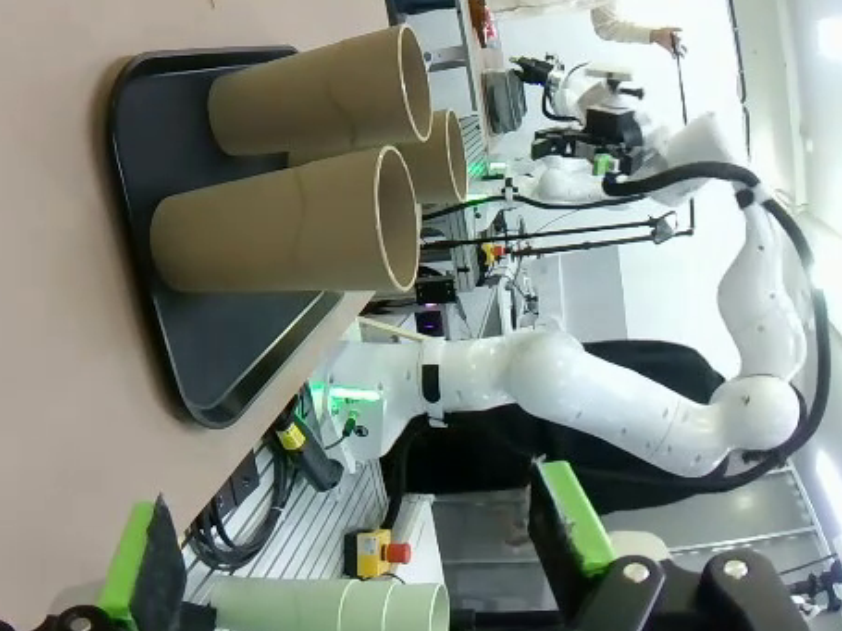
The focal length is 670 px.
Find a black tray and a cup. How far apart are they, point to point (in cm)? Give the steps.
Black tray: at (221, 345), depth ≈ 48.8 cm
Cup: at (348, 95), depth ≈ 45.7 cm
Offset across the image ≈ 20.2 cm
Depth offset = 48.8 − 45.7 = 3.1 cm
Straight-line distance = √(offset across the image² + depth offset²) = √(20.2² + 3.1²) = 20.4 cm
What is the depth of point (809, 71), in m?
3.577
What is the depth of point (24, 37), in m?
0.318
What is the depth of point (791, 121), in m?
4.010
